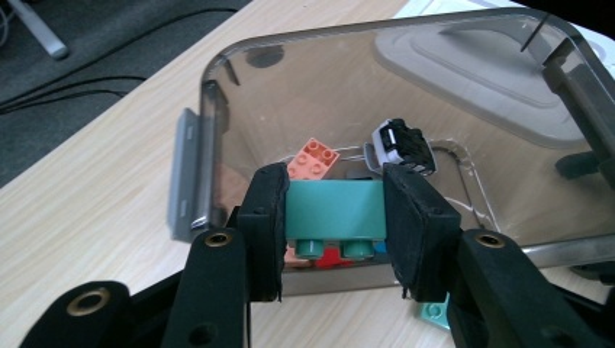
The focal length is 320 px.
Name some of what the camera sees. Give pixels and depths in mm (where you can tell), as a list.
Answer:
- black-and-white toy [402,141]: 256 mm
- clear plastic bin [218,108]
- orange brick [314,157]: 286 mm
- teal brick [335,210]: 103 mm

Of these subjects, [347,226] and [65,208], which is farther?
[65,208]

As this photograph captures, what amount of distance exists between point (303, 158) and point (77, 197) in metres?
0.231

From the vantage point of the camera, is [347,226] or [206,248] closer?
[206,248]

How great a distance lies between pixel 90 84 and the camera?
1.274 metres

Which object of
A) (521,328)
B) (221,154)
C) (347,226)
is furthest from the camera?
(221,154)

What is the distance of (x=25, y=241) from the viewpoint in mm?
294

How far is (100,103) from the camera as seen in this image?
1225mm

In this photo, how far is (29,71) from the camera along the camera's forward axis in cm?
132.7

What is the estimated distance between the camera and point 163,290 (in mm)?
66

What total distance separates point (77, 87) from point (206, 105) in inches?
56.07

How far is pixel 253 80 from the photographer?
0.228m

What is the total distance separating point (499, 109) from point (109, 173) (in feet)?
1.320

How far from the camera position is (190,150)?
19.7 cm

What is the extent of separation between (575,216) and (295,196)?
29.3 cm

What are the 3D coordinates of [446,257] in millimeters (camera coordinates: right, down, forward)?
(33, 20, 76)

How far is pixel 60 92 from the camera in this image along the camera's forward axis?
49.88 inches

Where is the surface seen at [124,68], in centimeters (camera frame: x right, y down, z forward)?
(-76.6, -44.1, 130.7)
